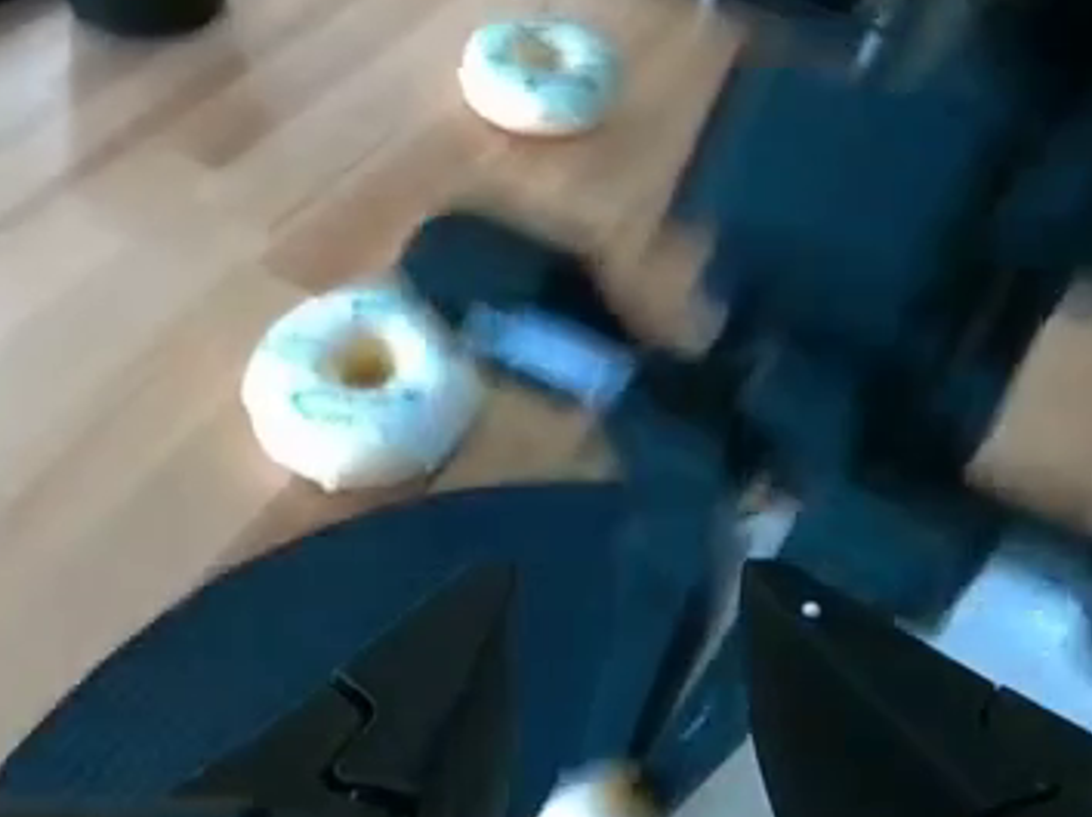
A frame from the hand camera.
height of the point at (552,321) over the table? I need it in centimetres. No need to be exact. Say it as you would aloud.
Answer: fifteen centimetres
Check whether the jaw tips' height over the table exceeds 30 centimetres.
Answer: nope
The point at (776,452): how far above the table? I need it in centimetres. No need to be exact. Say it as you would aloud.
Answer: fifteen centimetres
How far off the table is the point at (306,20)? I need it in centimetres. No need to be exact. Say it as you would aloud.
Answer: zero centimetres
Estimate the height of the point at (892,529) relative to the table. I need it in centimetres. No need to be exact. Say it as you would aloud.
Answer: sixteen centimetres
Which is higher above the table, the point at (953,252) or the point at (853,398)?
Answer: the point at (953,252)
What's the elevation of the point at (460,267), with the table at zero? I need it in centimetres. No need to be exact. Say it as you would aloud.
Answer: fifteen centimetres
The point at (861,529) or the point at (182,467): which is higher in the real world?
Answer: the point at (861,529)
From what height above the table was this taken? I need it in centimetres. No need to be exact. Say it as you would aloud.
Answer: twenty-nine centimetres
